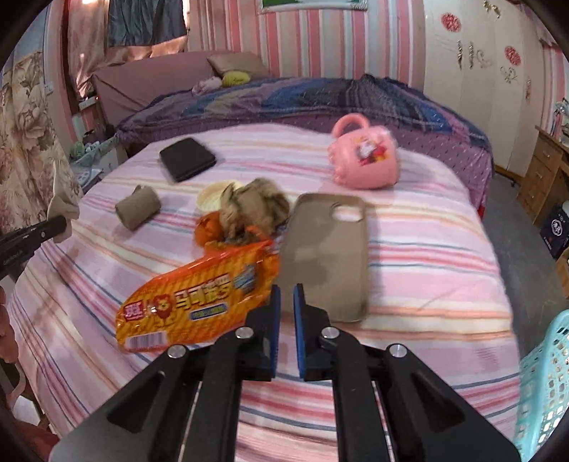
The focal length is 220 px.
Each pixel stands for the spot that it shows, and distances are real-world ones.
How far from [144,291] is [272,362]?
10.7cm

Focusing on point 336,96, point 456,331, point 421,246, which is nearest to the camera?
point 456,331

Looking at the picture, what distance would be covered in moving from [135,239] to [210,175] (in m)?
0.148

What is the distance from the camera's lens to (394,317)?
13.6 centimetres

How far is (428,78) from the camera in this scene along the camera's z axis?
4.192 feet

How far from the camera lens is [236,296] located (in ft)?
0.390

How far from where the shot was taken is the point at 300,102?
75.3 cm

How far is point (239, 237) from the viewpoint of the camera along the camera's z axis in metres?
0.179

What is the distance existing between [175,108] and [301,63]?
187.4 centimetres

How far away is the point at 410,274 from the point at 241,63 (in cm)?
270.6

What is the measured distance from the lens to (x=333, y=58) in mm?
1929

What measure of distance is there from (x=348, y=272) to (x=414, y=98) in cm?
125.6

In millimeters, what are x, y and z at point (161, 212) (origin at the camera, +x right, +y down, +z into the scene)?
(-159, -25, 253)

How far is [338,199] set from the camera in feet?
0.785

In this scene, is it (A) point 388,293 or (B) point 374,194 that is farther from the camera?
(B) point 374,194

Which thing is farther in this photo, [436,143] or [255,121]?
[255,121]

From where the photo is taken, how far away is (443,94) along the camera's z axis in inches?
51.29

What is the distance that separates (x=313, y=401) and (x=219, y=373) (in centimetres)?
8.4

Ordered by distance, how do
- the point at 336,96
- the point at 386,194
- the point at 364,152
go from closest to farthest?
1. the point at 364,152
2. the point at 386,194
3. the point at 336,96

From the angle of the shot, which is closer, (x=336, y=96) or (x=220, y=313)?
(x=220, y=313)

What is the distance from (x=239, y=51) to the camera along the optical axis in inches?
84.30

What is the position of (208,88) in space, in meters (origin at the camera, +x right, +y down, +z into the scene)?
(-0.598, -1.124, 1.391)

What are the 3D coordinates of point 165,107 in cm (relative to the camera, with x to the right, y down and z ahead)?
(-74.9, -77.5, 107.5)
